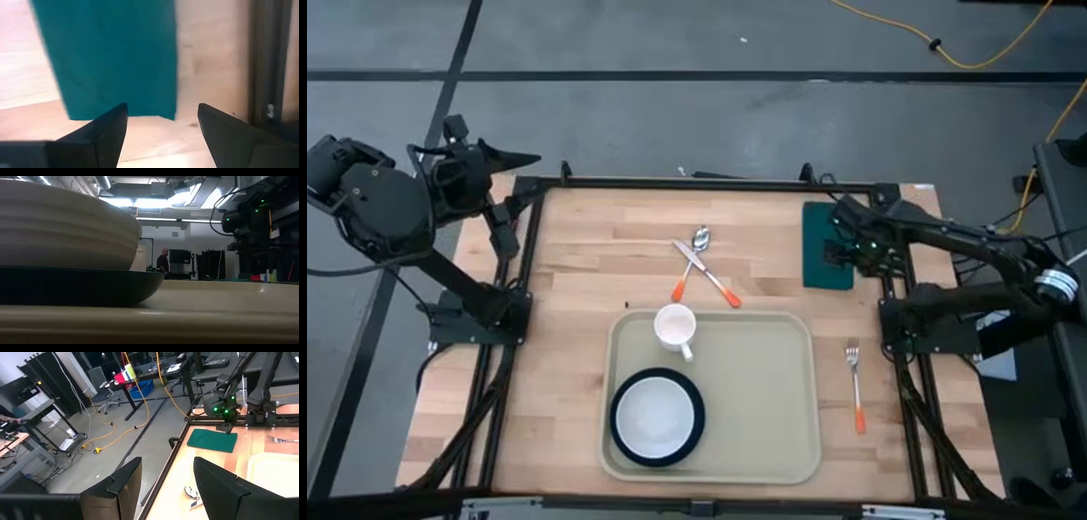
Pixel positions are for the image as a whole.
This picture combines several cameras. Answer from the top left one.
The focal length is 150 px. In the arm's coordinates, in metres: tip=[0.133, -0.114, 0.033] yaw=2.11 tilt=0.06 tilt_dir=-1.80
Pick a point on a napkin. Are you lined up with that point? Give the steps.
Napkin: pixel (112, 56)
Spot straight below the gripper: (161, 88)
Error right in the picture ≈ -0.047 m
Error up in the picture ≈ 0.030 m
Picture right, in the arm's axes = (cos(yaw), sin(yaw)) = (cos(2.11), sin(2.11)) = (-0.513, 0.858)
Picture up, in the arm's axes = (-sin(yaw), cos(yaw)) = (-0.858, -0.513)
Move = error right * picture right + error up * picture up = -0.047 * (-0.513, 0.858) + 0.030 * (-0.858, -0.513) = (-0.002, -0.056) m
Target = tip + move = (0.133, -0.114) + (-0.002, -0.056) = (0.131, -0.170) m
Length of the move = sqrt((-0.002)^2 + (-0.056)^2) = 0.056 m
Lined up (within 0.02 m)? 0.056 >= 0.02, so no
